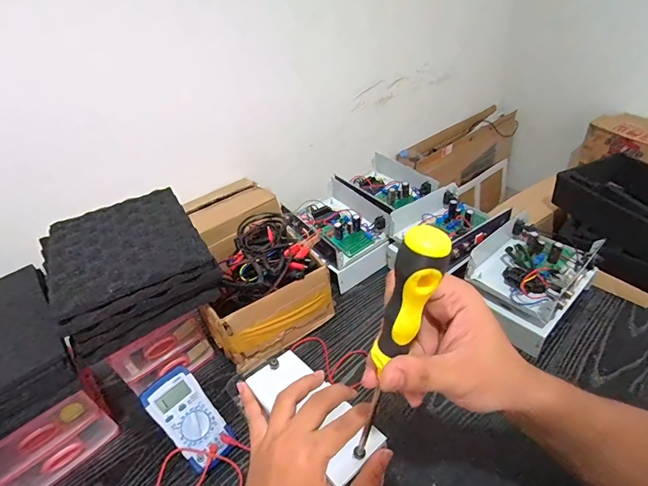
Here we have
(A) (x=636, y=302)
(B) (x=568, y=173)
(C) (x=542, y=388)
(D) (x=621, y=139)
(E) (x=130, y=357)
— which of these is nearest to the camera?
(C) (x=542, y=388)

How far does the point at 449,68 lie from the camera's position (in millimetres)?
1636

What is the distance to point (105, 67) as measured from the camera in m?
1.182

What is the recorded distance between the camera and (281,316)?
613 millimetres

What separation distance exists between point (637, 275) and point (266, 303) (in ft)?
2.456

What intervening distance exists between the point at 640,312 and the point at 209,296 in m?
0.754

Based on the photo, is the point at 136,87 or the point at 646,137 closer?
the point at 136,87

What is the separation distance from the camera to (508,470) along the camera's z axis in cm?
46.1

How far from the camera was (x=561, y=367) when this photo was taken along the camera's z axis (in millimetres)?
571

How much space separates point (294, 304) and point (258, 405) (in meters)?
0.256

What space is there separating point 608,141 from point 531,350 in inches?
56.32

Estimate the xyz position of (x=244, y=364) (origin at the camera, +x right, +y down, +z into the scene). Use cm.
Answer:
(-13.3, 20.6, 62.9)

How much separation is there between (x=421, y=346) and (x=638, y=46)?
0.937 metres

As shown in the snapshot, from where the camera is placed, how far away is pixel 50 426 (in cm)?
51.8

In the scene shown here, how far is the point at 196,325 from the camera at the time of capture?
625 millimetres

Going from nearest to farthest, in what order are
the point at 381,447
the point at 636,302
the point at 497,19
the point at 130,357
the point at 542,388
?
1. the point at 542,388
2. the point at 381,447
3. the point at 130,357
4. the point at 636,302
5. the point at 497,19

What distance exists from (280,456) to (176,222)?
41.5cm

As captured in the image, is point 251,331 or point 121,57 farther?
point 121,57

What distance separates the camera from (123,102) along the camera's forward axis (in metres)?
1.243

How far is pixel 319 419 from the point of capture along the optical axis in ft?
1.071

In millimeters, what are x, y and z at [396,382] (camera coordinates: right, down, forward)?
(45, 85, 221)

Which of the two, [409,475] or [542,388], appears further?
[409,475]

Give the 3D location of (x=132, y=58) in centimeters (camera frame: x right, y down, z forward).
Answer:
(-60.3, -58.5, 120.1)
